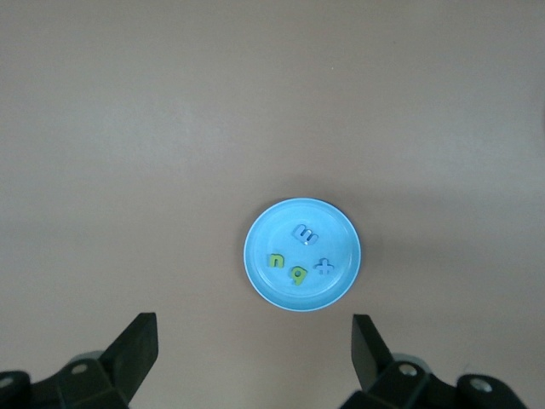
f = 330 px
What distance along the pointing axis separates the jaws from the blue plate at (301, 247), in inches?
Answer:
16.4 in
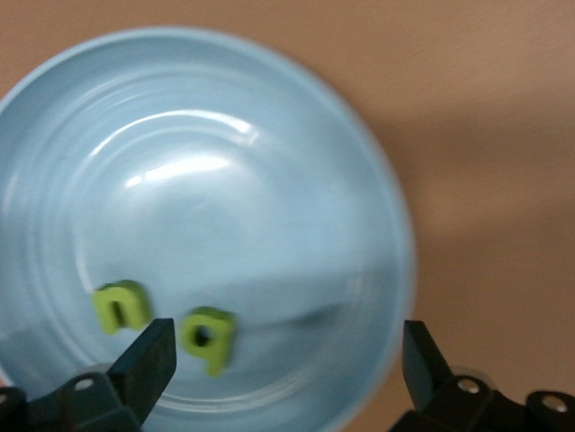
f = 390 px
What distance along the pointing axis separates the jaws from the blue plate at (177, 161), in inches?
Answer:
0.9 in
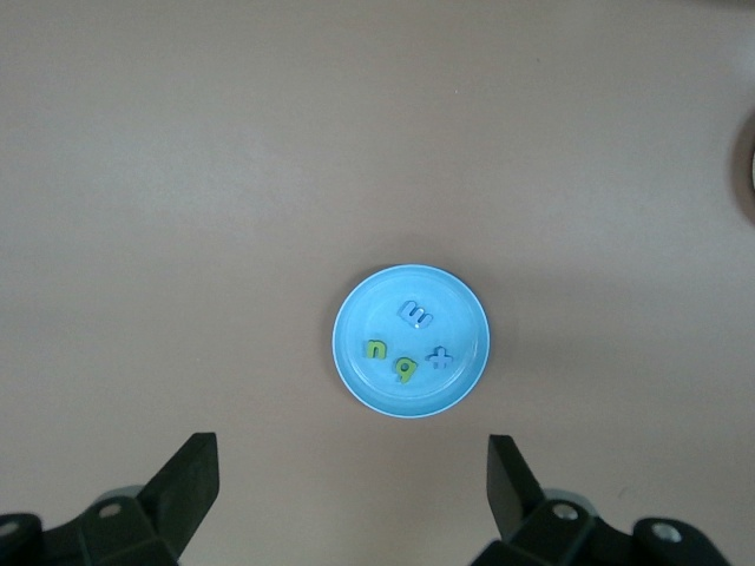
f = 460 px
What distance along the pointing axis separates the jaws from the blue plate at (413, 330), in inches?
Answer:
17.0 in
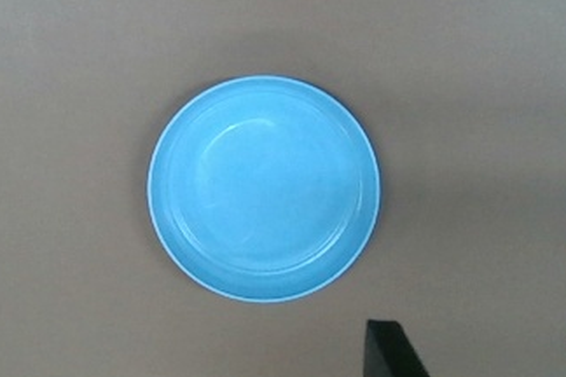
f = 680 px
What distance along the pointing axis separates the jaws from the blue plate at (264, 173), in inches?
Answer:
17.1 in
